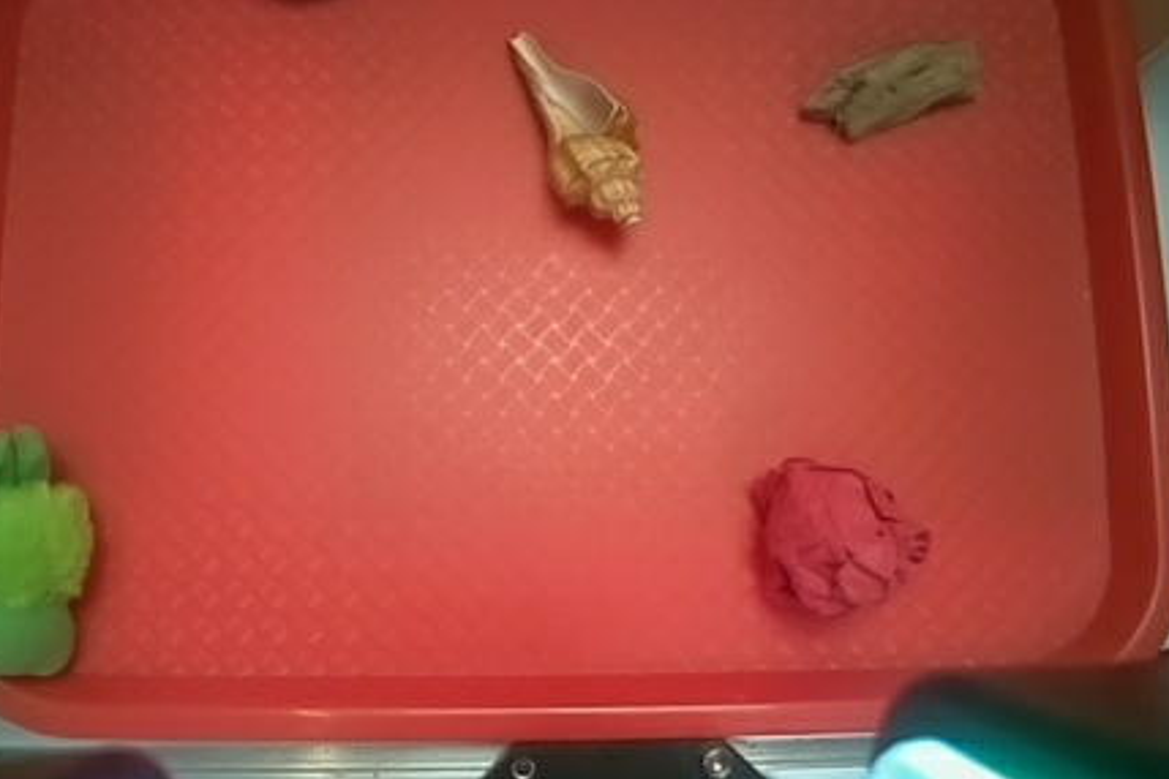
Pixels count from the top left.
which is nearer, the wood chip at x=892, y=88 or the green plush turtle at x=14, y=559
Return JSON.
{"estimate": "green plush turtle"}
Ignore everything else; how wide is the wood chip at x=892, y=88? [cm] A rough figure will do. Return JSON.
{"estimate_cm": 2}
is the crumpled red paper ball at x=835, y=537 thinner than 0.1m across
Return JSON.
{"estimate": true}
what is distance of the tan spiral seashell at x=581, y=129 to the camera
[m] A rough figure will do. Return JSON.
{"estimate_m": 0.28}
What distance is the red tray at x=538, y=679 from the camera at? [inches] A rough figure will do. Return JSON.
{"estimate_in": 11}
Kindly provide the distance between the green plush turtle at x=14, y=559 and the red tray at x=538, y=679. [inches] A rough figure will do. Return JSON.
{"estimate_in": 6}
